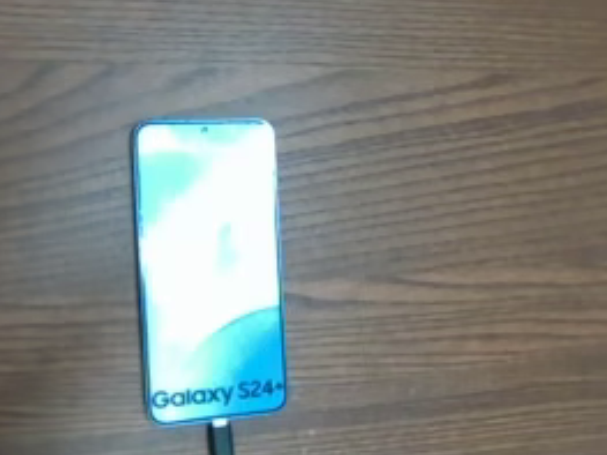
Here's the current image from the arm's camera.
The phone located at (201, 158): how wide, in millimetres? 74 mm
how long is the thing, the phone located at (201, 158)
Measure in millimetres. 156 mm
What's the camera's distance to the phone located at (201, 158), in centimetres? 39.9 cm
